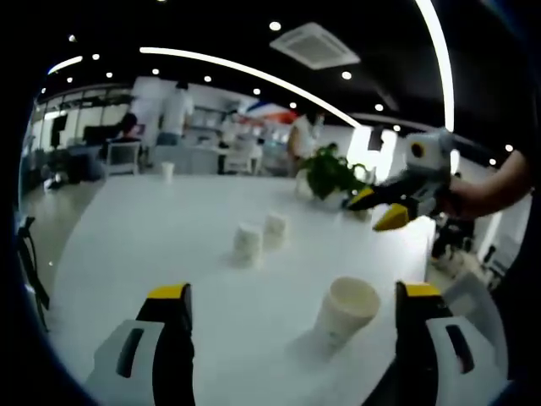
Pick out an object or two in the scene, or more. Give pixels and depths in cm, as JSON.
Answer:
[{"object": "white table", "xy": [169, 237], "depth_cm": 37.2}, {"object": "lone cup", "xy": [169, 172], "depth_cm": 75.3}, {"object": "potted plant", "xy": [334, 173], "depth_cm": 77.8}, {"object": "white paper cup", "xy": [347, 309], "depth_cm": 17.3}]

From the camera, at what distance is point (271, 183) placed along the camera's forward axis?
118.6 centimetres

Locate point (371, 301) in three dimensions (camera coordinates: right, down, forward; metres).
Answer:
(0.106, 0.121, 0.194)

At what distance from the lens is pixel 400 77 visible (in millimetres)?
2090

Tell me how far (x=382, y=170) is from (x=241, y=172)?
13.338 feet

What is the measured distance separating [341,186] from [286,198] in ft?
0.95

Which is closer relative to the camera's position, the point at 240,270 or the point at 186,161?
the point at 240,270

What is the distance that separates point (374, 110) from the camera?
159.07 inches

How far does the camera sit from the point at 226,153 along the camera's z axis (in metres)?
2.73

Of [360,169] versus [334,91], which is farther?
[334,91]

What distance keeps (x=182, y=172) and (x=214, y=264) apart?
2.925 feet

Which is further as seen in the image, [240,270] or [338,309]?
[240,270]

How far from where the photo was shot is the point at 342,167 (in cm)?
79.7

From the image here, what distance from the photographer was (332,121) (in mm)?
5541

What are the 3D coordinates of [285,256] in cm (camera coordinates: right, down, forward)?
(-1.1, 11.9, 43.3)

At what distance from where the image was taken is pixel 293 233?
22.16 inches

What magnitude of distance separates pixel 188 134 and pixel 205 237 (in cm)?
488.6

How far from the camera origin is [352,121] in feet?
16.31
